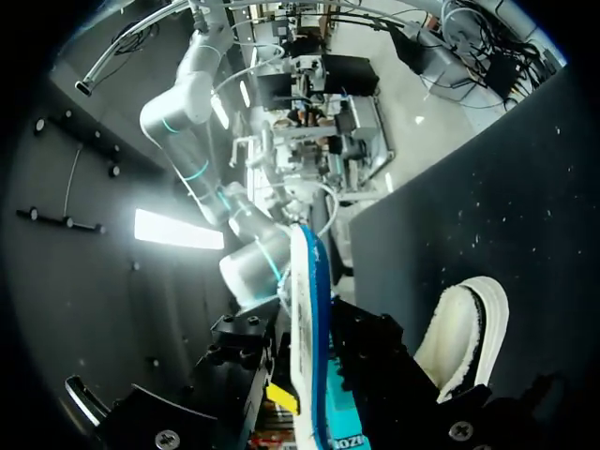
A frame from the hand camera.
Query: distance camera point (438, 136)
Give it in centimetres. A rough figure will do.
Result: 96 cm
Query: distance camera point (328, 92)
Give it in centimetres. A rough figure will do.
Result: 171 cm
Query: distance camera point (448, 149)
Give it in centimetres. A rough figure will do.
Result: 89 cm
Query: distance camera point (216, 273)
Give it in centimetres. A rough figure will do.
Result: 424 cm
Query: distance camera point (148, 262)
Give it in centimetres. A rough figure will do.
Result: 217 cm
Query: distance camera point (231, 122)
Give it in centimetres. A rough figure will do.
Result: 434 cm
